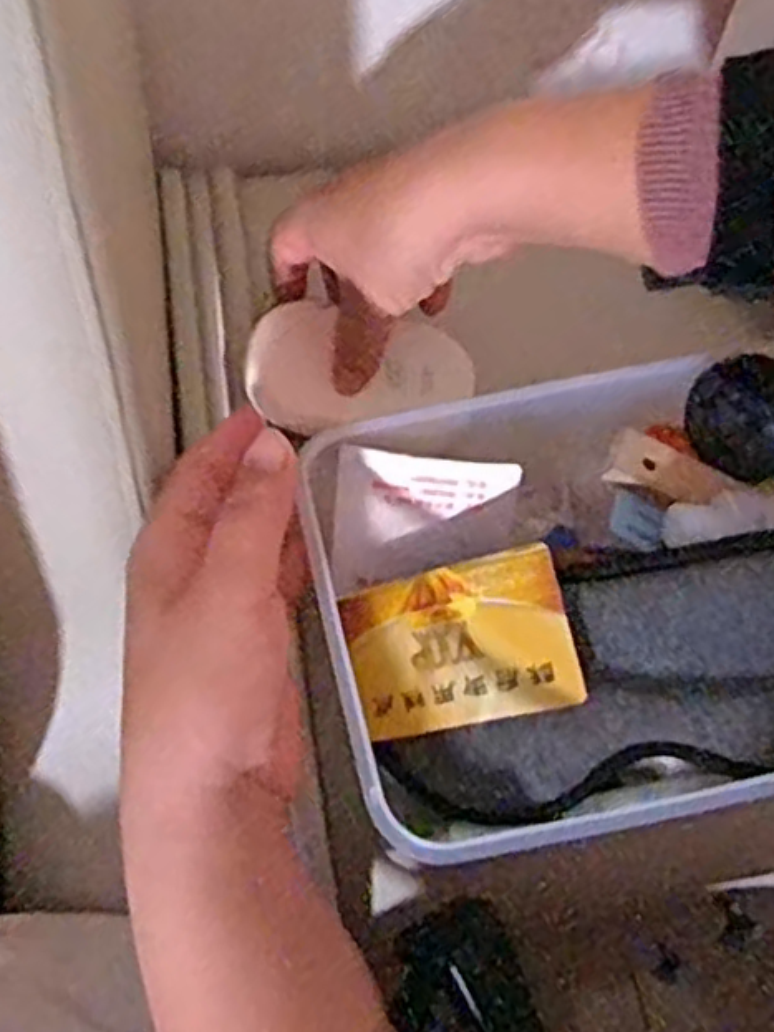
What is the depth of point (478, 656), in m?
0.35
